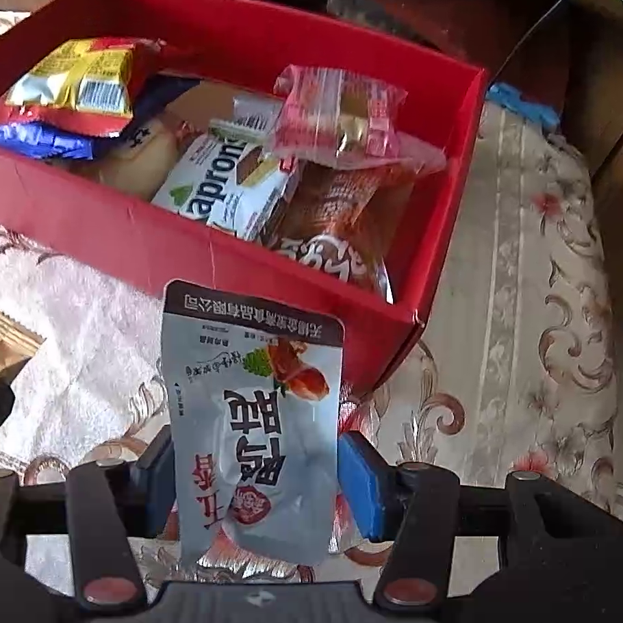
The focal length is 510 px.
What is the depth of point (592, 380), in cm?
23.4
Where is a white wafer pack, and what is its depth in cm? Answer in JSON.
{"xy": [228, 189], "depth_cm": 22.8}
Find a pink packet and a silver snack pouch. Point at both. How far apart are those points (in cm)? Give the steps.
Pink packet: pixel (337, 117), depth ≈ 22.1 cm
Silver snack pouch: pixel (255, 435), depth ≈ 13.6 cm
Gap across the image ≈ 13.1 cm
Depth gap = 22.1 - 13.6 = 8.5 cm
Straight-line distance = √(gap across the image² + depth gap²) = √(13.1² + 8.5²) = 15.6 cm
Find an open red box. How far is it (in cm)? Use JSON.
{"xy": [91, 220], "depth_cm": 20.9}
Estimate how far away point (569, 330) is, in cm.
24.8
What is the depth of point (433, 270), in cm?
17.8
